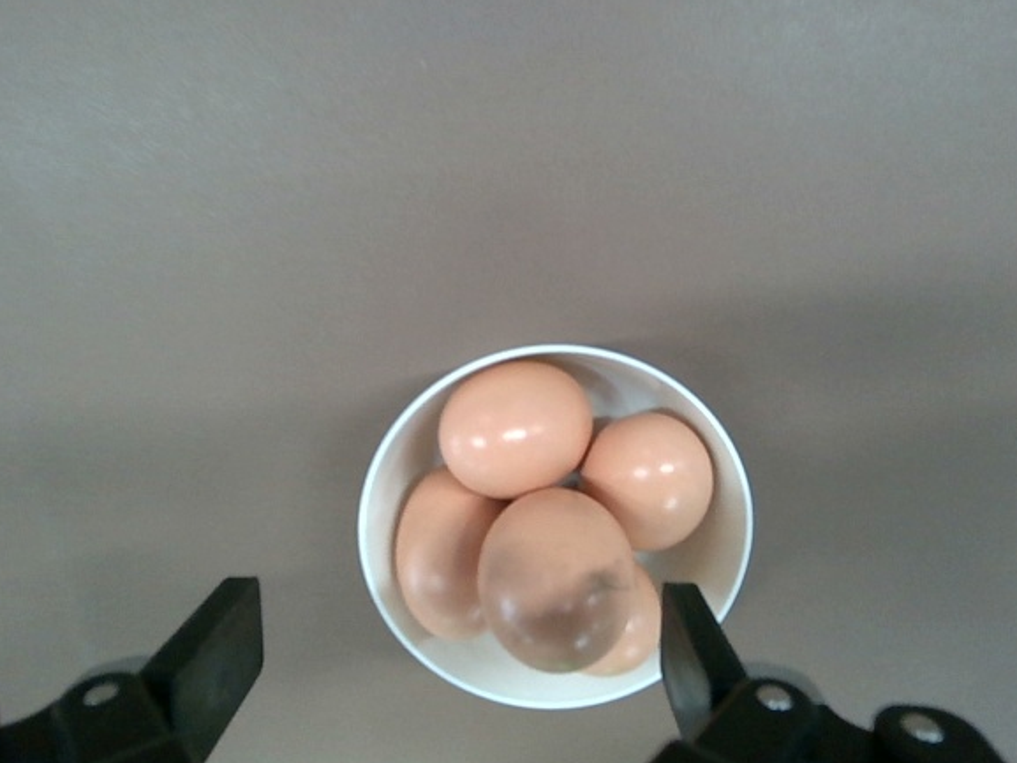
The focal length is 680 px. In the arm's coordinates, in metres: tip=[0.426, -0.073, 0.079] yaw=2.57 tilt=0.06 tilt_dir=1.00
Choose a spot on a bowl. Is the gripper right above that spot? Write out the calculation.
Bowl: pixel (623, 385)
Spot straight below the gripper: (474, 524)
Offset right in the image ≈ 0.049 m
Offset up in the image ≈ 0.034 m
Image right, in the arm's axes = (cos(yaw), sin(yaw)) = (cos(2.57), sin(2.57)) = (-0.841, 0.541)
Image up, in the arm's axes = (-sin(yaw), cos(yaw)) = (-0.541, -0.841)
Move = offset right × image right + offset up × image up = 0.049 × (-0.841, 0.541) + 0.034 × (-0.541, -0.841) = (-0.060, -0.002) m
Target = tip + move = (0.426, -0.073) + (-0.060, -0.002) = (0.366, -0.075) m
Length of the move = √((-0.060)² + (-0.002)²) = 0.060 m
Lined up (within 0.02 m)? 0.060 ≥ 0.02, so no
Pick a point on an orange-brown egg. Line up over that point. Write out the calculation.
Orange-brown egg: pixel (556, 555)
Spot straight below the gripper: (474, 524)
Offset right in the image ≈ 0.023 m
Offset up in the image ≈ 0.003 m
Image right, in the arm's axes = (cos(yaw), sin(yaw)) = (cos(2.57), sin(2.57)) = (-0.841, 0.541)
Image up, in the arm's axes = (-sin(yaw), cos(yaw)) = (-0.541, -0.841)
Move = offset right × image right + offset up × image up = 0.023 × (-0.841, 0.541) + 0.003 × (-0.541, -0.841) = (-0.021, 0.010) m
Target = tip + move = (0.426, -0.073) + (-0.021, 0.010) = (0.405, -0.063) m
Length of the move = √((-0.021)² + 0.010²) = 0.023 m
Lined up already (within 0.02 m)? 0.023 ≥ 0.02, so no
